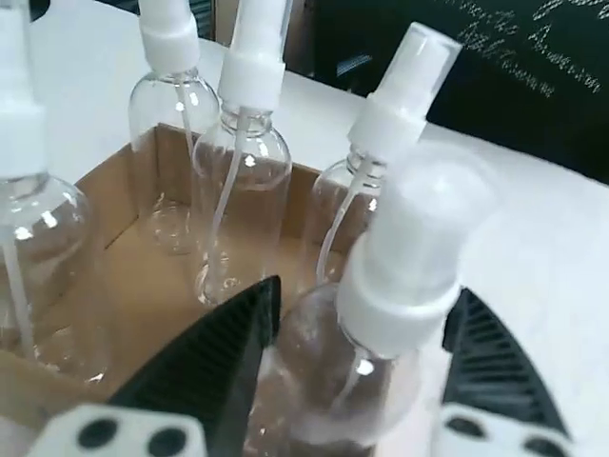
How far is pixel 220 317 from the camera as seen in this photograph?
0.11 metres

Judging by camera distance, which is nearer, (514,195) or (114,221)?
(114,221)

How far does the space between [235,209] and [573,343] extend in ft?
0.77

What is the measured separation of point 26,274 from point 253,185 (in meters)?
0.09

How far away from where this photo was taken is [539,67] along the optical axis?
1.552 ft

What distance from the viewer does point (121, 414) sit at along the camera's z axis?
0.249 ft

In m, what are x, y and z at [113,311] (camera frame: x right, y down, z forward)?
(-0.104, 0.044, 0.226)

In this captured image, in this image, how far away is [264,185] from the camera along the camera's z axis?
180 millimetres

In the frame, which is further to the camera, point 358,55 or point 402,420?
point 358,55

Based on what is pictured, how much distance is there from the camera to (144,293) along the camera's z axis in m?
0.24

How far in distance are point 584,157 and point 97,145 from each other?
55.2 centimetres

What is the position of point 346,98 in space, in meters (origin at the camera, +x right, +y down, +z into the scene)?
(0.040, -0.152, 0.502)

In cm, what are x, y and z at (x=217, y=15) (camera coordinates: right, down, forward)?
(-26.1, -58.5, 118.3)

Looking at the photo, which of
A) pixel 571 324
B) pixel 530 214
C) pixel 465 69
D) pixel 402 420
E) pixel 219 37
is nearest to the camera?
pixel 402 420

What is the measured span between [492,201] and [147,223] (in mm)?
286

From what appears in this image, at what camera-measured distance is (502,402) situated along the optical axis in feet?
0.27

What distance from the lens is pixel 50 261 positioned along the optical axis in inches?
5.32

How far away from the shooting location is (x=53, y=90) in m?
0.41

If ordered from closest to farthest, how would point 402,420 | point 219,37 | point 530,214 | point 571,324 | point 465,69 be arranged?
point 402,420 → point 571,324 → point 530,214 → point 465,69 → point 219,37

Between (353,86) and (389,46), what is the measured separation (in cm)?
9.8

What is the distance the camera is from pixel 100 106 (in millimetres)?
398

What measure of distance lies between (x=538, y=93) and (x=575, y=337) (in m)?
0.33

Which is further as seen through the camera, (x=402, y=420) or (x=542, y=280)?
(x=542, y=280)
